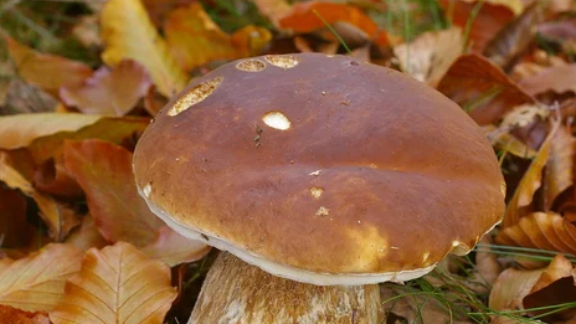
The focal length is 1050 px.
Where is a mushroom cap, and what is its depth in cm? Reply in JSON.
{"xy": [319, 169], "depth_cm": 36.3}
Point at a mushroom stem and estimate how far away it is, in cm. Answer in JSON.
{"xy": [291, 312], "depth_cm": 40.9}
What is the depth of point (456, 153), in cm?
38.0
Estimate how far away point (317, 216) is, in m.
0.347
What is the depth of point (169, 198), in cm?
36.6
